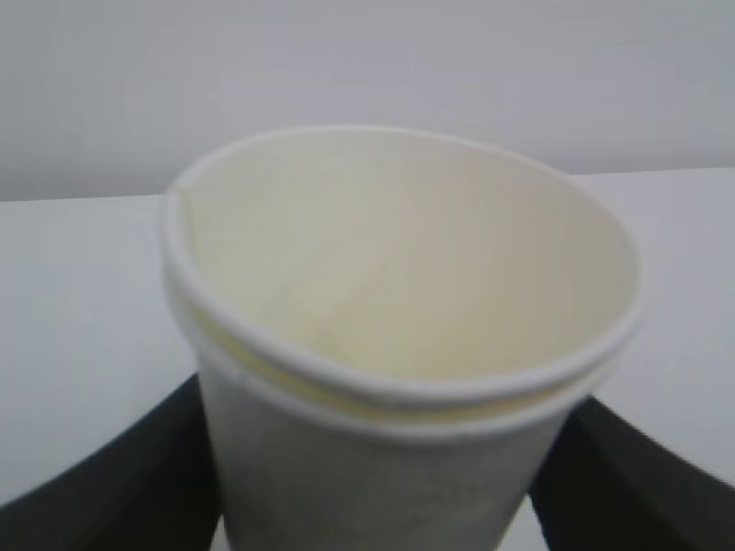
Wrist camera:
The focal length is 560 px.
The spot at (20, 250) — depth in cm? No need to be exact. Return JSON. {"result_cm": 22}
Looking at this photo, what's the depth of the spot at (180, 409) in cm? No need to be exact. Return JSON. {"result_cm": 10}
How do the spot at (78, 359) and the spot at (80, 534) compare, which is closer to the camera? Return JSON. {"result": "spot at (80, 534)"}
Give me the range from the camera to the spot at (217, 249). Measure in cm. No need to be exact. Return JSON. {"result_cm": 9}
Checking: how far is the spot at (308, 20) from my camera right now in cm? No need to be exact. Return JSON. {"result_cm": 28}
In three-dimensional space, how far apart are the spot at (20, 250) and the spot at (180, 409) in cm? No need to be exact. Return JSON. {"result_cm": 16}
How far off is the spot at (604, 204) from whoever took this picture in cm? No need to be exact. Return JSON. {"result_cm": 30}
